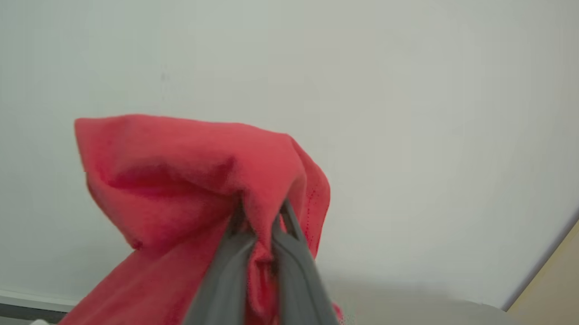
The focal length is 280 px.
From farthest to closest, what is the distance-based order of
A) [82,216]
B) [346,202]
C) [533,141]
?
1. [533,141]
2. [346,202]
3. [82,216]

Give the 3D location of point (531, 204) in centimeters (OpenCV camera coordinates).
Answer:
(70.6, 12.3, 82.1)

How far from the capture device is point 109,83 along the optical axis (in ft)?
1.433

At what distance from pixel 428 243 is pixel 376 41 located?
1.783 feet

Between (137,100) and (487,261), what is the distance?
1.045 m

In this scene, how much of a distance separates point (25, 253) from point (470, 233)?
1.083 m

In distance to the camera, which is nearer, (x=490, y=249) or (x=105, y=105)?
(x=105, y=105)

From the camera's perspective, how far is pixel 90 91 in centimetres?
43.2

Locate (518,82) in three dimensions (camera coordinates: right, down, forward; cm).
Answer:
(52.8, -18.5, 66.6)

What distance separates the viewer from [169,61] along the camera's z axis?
0.454 m

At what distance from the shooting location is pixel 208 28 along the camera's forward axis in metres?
0.457

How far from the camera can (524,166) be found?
2.500ft

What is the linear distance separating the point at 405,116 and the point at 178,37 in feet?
1.557

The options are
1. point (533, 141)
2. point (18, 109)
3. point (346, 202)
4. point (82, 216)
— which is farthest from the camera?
point (533, 141)

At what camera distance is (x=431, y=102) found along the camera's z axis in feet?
2.032

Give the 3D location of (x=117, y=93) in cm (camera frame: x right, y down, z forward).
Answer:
(-29.4, -11.9, 44.4)

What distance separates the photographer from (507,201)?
2.584 feet

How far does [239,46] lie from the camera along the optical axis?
18.84 inches

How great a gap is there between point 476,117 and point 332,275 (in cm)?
51.4

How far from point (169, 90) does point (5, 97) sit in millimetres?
263

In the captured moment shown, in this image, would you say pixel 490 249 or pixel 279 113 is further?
pixel 490 249

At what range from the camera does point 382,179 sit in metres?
0.647
